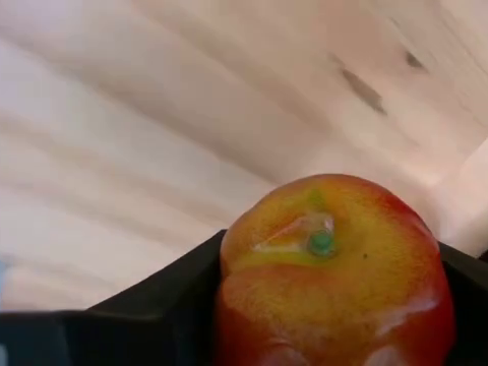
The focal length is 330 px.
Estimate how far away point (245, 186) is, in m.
0.131
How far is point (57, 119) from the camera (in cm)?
10.5
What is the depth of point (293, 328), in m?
0.062
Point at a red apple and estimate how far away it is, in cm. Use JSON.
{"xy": [331, 275], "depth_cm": 6.8}
